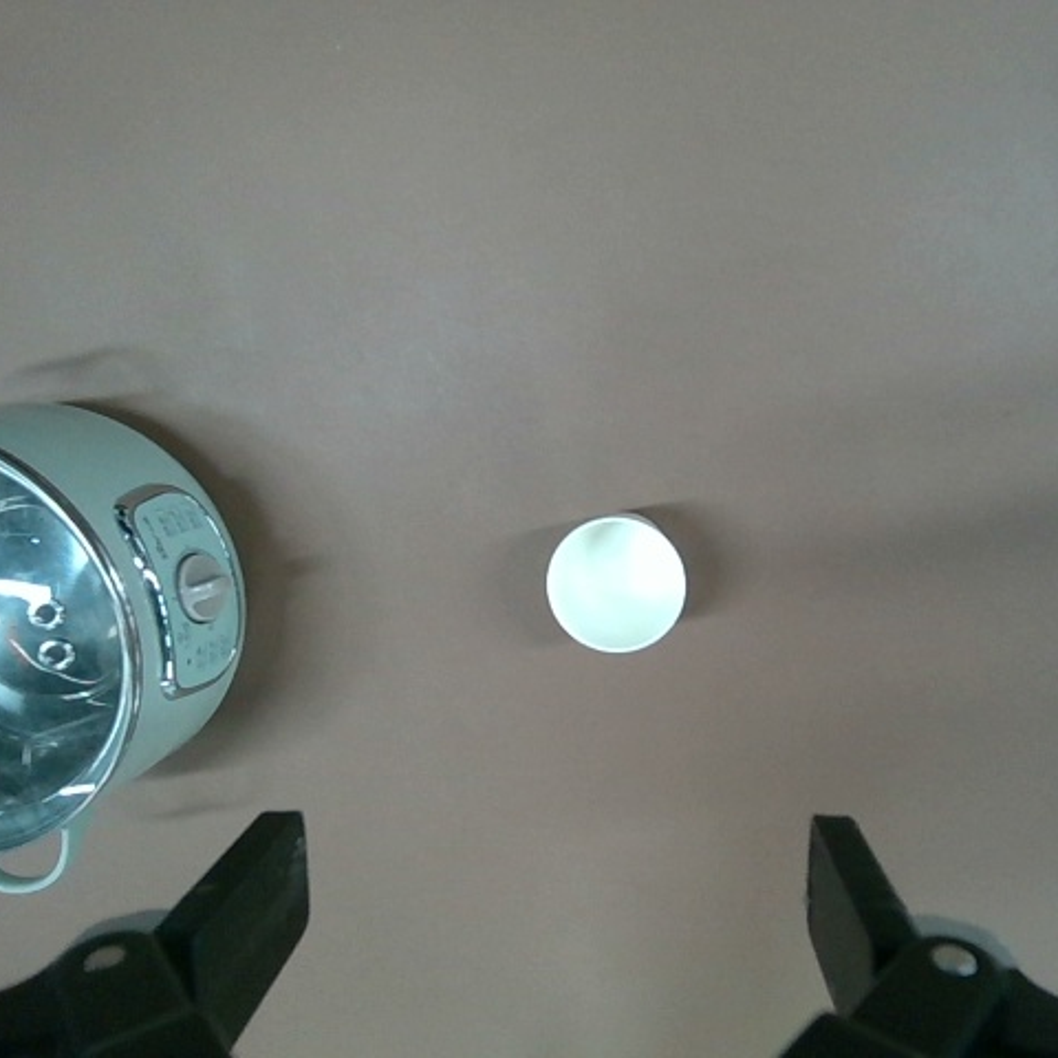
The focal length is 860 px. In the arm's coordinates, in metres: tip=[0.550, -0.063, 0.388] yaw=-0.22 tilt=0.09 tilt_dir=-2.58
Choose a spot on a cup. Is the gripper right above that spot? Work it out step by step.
Cup: pixel (616, 578)
Going straight down, the gripper lands at: (633, 547)
Error right in the picture ≈ -0.012 m
Error up in the picture ≈ -0.021 m
Picture right, in the arm's axes = (cos(yaw), sin(yaw)) = (cos(-0.22), sin(-0.22)) = (0.976, -0.218)
Picture up, in the arm's axes = (-sin(yaw), cos(yaw)) = (0.218, 0.976)
Move = error right × picture right + error up × picture up = -0.012 × (0.976, -0.218) + (-0.021) × (0.218, 0.976) = (-0.016, -0.018) m
Target = tip + move = (0.550, -0.063) + (-0.016, -0.018) = (0.534, -0.081) m
Length of the move = √((-0.016)² + (-0.018)²) = 0.024 m
Lined up (within 0.02 m)? 0.024 ≥ 0.02, so no
